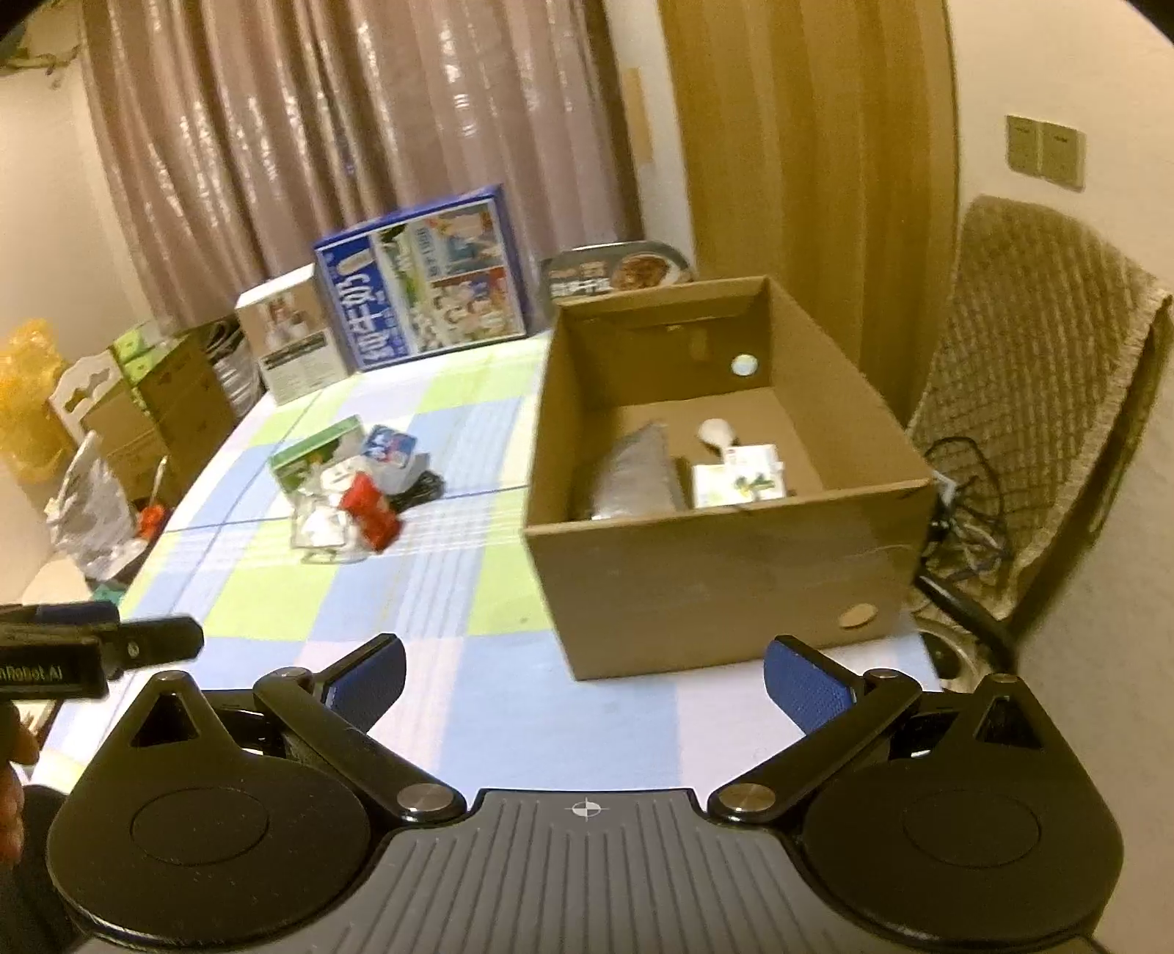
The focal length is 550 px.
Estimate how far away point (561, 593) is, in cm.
28.7
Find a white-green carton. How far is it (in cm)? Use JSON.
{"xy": [738, 485], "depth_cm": 37.1}
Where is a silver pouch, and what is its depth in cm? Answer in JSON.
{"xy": [639, 478], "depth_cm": 39.8}
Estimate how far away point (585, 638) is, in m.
0.312
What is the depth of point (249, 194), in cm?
131.3
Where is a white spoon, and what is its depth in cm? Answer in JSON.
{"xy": [716, 434], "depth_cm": 49.4}
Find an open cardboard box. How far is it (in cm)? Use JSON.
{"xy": [723, 588], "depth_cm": 28.1}
